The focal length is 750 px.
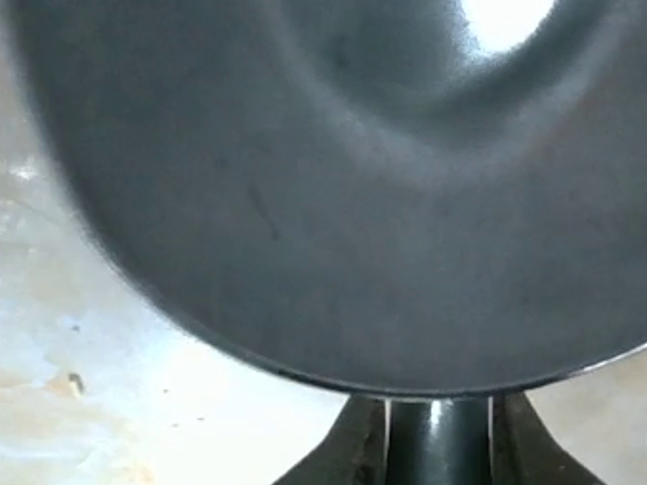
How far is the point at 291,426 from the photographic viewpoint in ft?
0.54

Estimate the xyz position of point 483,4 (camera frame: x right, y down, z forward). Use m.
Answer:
(0.021, -0.032, 0.099)

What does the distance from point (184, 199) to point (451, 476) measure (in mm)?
58

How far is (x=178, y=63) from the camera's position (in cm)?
9.4

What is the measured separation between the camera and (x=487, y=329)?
0.317 ft

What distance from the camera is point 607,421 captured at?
0.17 meters

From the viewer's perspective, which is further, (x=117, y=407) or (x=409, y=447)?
(x=117, y=407)

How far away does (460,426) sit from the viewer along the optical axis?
116 mm

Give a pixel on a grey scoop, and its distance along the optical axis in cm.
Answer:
(470,88), 10.6 cm

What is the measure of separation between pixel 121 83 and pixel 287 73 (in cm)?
2.3

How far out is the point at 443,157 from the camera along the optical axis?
0.350 ft

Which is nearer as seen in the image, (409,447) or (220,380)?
(409,447)

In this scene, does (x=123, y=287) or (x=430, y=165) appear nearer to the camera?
(x=430, y=165)

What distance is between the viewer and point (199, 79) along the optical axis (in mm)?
95

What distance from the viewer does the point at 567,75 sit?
10.1 centimetres

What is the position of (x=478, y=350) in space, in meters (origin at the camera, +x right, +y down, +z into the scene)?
(0.020, 0.014, 0.096)

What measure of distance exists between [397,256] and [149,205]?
0.03 m
